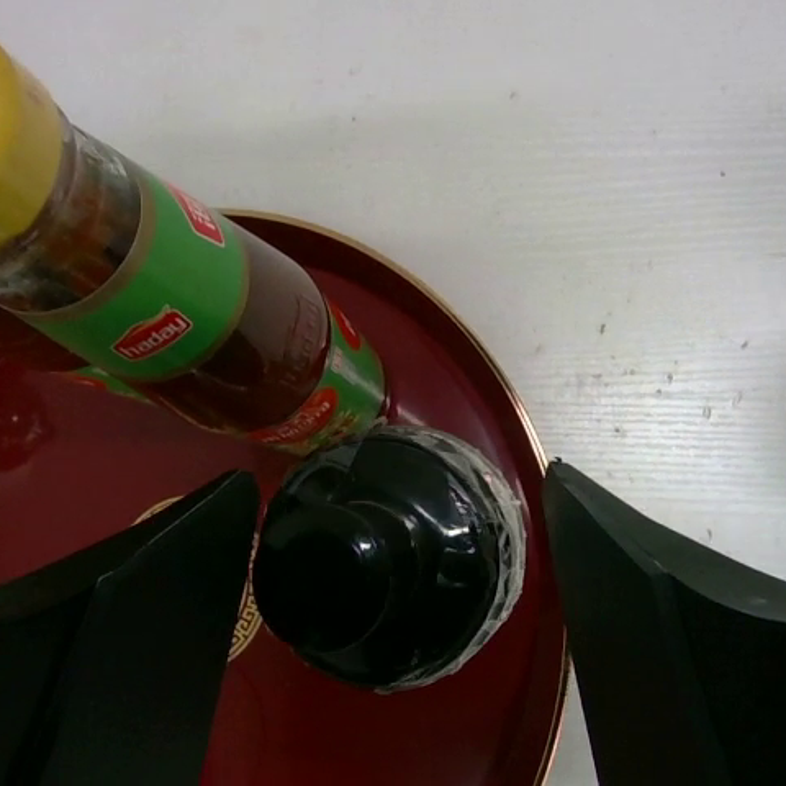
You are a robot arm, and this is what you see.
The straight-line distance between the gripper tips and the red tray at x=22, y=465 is 21.7 centimetres.
